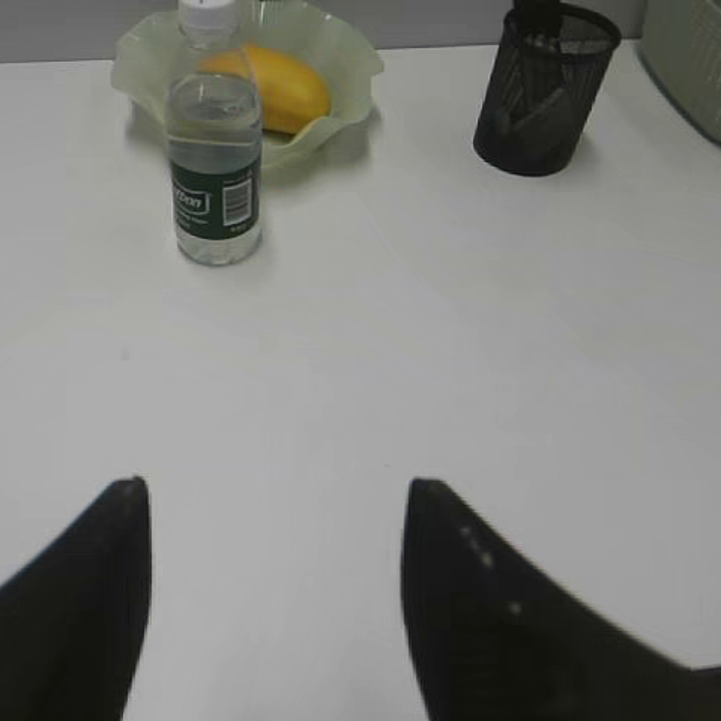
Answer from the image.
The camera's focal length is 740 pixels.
Could you estimate how far the bottle at (x=215, y=143) is from the fingertips of the gripper? [inches] Reply in plain English.
The Euclidean distance from the gripper fingertips to the bottle at (x=215, y=143) is 13.8 inches.
